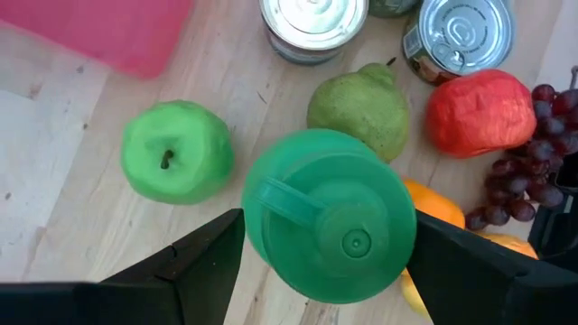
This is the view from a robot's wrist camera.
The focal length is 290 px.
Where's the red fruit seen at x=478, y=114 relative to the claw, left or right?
I'd say right.
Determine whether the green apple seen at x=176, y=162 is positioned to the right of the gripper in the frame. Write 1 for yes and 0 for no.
0
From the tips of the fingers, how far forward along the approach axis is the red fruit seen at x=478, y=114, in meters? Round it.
About 0.11 m along the axis.
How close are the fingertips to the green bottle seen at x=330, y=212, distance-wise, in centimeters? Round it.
3 cm away.
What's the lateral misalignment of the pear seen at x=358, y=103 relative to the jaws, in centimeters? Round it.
4 cm to the right, approximately.
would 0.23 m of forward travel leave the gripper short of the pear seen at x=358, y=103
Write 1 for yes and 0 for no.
0
